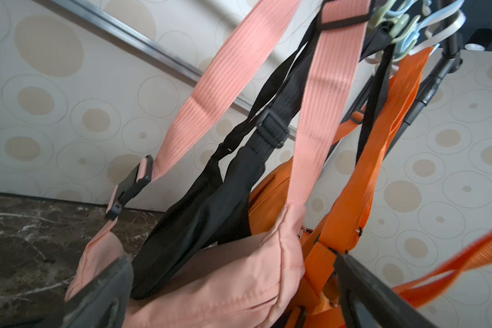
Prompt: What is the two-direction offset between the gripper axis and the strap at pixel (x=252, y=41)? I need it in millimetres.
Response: Right 17 millimetres, up 87 millimetres

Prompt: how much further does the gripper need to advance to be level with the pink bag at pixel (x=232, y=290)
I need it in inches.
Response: Around 1.6 inches

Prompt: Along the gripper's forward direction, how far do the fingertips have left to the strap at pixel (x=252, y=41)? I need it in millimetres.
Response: Around 135 millimetres

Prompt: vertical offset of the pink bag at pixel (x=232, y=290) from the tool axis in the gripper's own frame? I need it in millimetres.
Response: Down 86 millimetres

